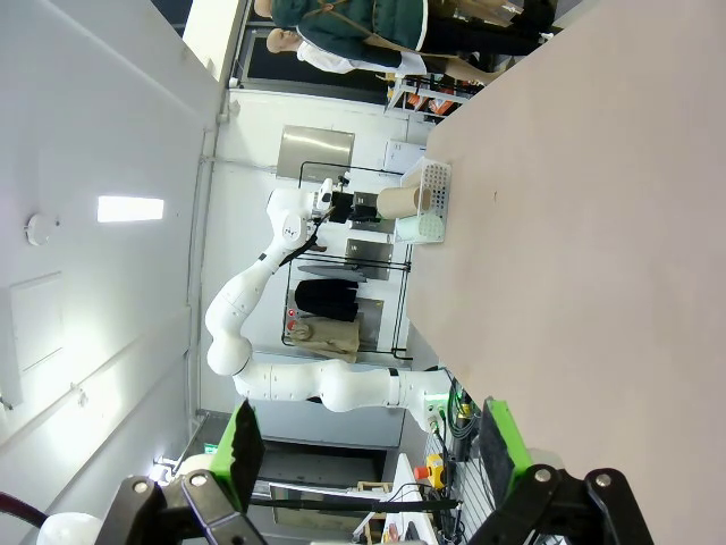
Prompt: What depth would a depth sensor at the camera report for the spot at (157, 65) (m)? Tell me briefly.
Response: Maybe 2.29 m.

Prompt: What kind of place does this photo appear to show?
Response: An indoor robotics lab or workshop

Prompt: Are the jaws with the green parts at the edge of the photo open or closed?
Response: Open

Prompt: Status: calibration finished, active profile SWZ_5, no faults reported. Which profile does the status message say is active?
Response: SWZ_5

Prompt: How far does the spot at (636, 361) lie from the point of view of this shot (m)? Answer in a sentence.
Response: I'd say 0.32 m.

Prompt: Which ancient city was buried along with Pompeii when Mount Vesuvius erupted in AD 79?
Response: Herculaneum

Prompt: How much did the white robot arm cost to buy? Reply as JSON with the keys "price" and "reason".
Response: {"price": null, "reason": "The photo can't show what the arm cost."}

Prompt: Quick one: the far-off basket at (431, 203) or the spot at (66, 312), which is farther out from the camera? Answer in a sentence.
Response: The spot at (66, 312) is farther.

